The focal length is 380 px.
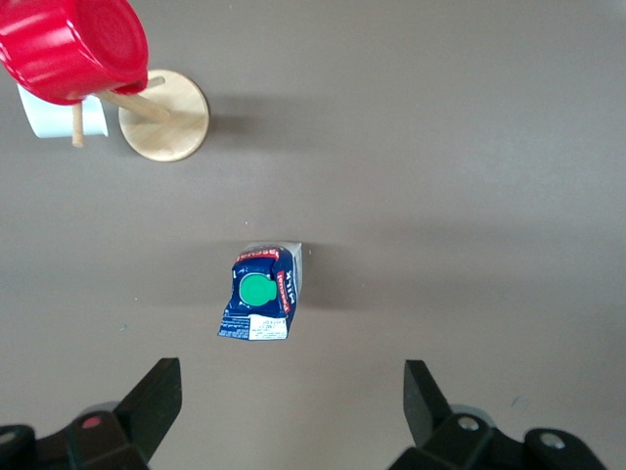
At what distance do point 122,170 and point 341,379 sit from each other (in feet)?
1.496

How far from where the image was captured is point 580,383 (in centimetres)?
59.4

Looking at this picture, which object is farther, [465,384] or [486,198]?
[465,384]

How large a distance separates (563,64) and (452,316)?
39.4cm

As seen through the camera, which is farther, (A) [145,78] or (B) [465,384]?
(B) [465,384]

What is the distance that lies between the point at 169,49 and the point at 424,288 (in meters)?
0.503

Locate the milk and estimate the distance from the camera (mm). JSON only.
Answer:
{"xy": [261, 294], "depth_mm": 376}

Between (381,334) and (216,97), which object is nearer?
(216,97)

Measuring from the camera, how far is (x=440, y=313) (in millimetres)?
578

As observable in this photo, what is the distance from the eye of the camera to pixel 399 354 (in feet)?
1.929

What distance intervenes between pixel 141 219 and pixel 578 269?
0.660m

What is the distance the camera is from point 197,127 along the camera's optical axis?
0.532 meters

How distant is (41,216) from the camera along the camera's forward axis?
55.9 centimetres

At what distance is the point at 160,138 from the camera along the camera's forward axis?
53.3 centimetres

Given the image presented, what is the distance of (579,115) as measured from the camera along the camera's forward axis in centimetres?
53.7

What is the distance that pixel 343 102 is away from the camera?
0.535m

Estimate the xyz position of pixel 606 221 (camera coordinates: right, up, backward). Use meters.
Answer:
(0.432, 0.026, -0.558)

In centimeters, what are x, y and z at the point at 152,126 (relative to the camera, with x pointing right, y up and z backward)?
(-23.1, 15.8, -53.0)
